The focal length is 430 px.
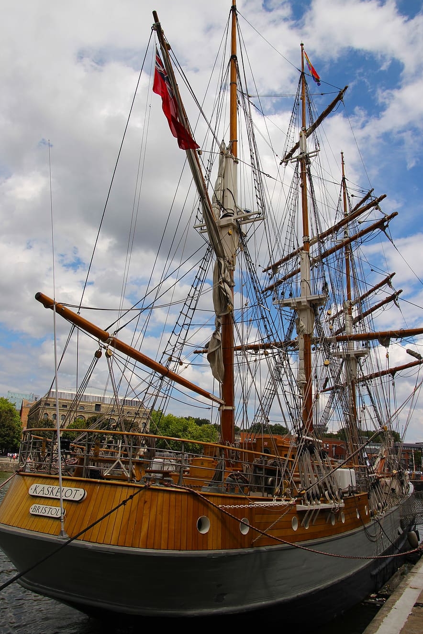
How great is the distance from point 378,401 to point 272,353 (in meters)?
15.5

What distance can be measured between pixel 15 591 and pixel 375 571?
12.5m

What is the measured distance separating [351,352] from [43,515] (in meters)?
27.9

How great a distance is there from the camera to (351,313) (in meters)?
34.2

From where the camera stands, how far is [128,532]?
7388 mm

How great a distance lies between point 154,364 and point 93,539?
5.38m

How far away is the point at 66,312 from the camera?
33.4 ft

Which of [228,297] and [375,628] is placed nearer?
[375,628]

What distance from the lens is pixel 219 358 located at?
13250 millimetres

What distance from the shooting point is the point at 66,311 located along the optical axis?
1015 centimetres

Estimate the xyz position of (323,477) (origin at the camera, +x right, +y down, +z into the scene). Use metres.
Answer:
(2.89, 4.13, 11.17)

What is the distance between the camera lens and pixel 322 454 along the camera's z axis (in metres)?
13.9

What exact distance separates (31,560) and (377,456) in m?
22.3

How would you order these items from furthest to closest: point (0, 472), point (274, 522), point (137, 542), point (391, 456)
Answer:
point (0, 472), point (391, 456), point (274, 522), point (137, 542)

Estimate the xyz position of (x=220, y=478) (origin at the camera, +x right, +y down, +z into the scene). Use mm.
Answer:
(226, 3895, 10453)

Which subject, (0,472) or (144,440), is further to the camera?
(0,472)

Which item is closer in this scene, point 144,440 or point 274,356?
point 144,440

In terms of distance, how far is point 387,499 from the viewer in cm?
2064

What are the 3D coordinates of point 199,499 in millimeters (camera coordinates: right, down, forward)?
(-230, 3441, 8167)

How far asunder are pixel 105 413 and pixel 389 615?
756cm

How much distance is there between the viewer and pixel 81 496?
7.71 m

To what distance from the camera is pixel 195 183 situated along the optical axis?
40.9 ft

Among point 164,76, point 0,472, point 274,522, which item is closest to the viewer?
point 274,522
